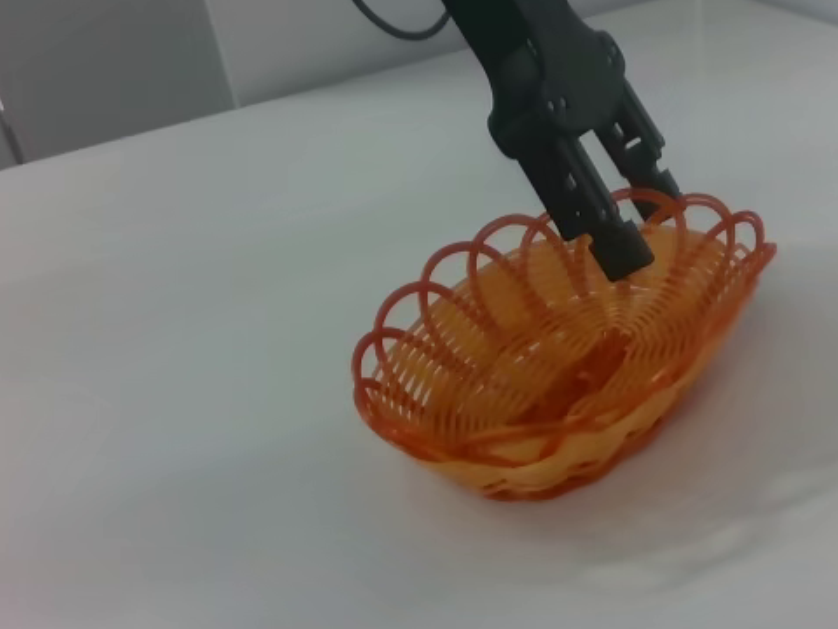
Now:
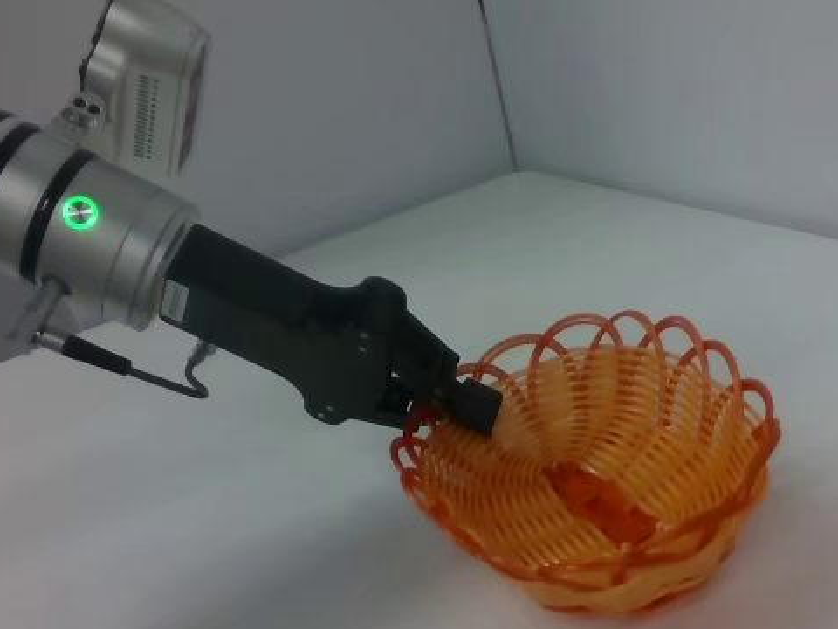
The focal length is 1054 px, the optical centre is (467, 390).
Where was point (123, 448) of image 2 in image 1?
[281, 218]
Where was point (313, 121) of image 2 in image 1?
out of view
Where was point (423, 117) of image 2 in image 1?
out of view
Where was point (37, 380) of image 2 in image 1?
[197, 148]
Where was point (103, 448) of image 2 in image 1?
[262, 216]
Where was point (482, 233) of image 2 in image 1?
[657, 50]
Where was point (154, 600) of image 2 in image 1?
[312, 354]
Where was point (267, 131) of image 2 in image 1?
out of view
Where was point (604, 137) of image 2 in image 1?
out of view
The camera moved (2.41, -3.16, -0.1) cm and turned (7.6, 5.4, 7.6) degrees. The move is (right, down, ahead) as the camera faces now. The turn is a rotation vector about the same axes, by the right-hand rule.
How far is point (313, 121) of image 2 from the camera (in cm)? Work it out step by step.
Same point in image 1: out of view, so can't triangulate
Depth by eye ~ 83.1 cm
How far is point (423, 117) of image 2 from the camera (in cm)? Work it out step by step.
Same point in image 1: out of view, so can't triangulate
Depth by eye ~ 87.1 cm
